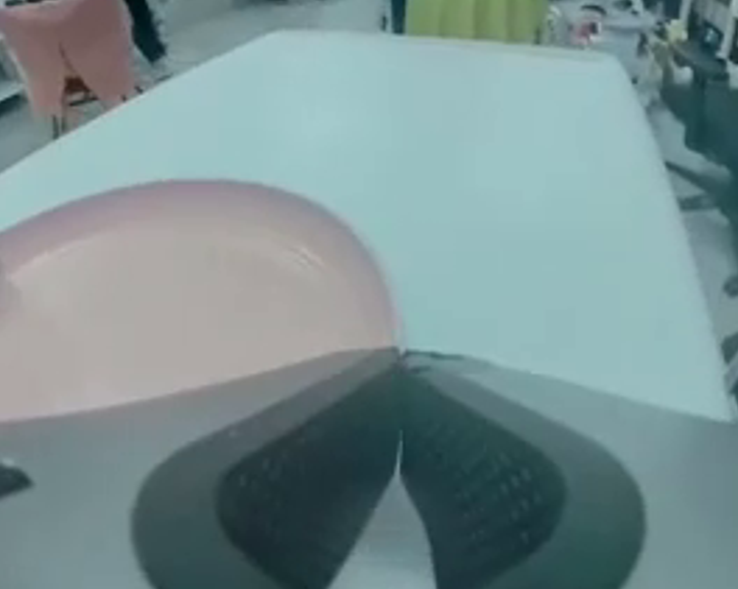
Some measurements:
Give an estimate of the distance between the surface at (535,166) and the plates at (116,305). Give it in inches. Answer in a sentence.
The direct distance between the surface at (535,166) and the plates at (116,305) works out to 11.8 in.
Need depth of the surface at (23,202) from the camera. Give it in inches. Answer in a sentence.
From the lens, the surface at (23,202) is about 13.1 in away.
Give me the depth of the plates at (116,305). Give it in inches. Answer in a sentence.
From the lens, the plates at (116,305) is about 6.4 in away.
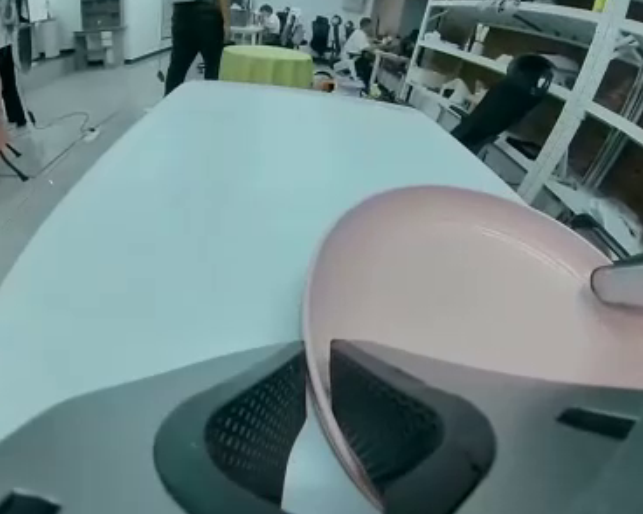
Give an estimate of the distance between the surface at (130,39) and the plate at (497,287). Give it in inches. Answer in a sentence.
The direct distance between the surface at (130,39) and the plate at (497,287) works out to 236.6 in.
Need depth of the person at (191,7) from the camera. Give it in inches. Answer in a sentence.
From the lens, the person at (191,7) is about 50.3 in away.
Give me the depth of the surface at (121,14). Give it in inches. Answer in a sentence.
From the lens, the surface at (121,14) is about 105.9 in away.
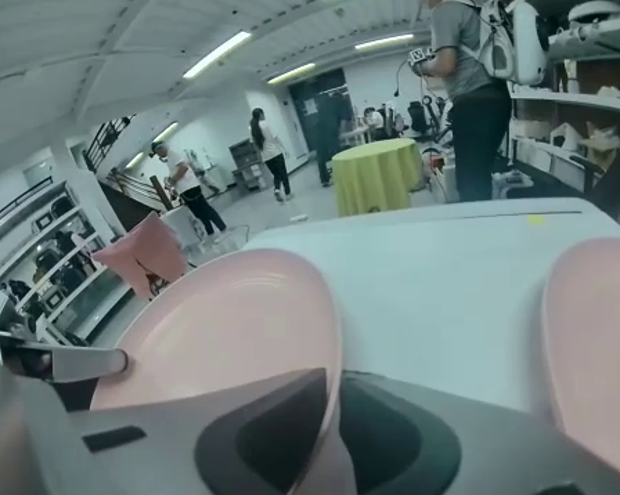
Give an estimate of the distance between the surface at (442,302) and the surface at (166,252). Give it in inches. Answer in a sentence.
The direct distance between the surface at (442,302) and the surface at (166,252) works out to 78.2 in.
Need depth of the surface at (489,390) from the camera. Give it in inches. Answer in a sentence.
From the lens, the surface at (489,390) is about 3.2 in away.
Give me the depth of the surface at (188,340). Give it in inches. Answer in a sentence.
From the lens, the surface at (188,340) is about 6.5 in away.
